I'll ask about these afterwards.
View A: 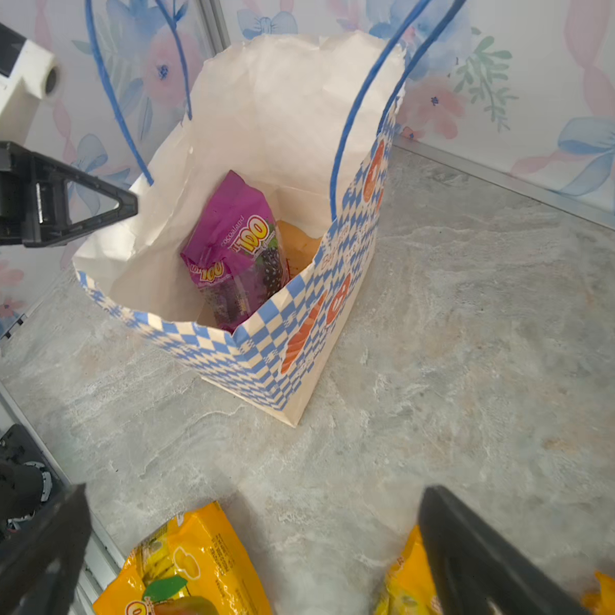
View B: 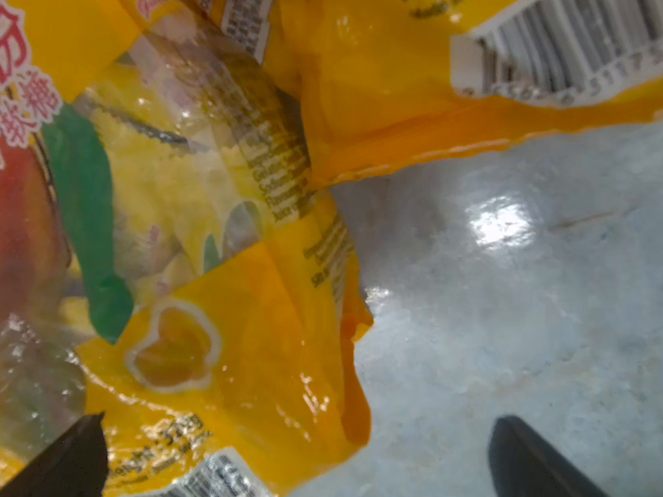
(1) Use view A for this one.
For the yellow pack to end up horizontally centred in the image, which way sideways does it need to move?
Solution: right
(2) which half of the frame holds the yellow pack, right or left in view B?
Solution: left
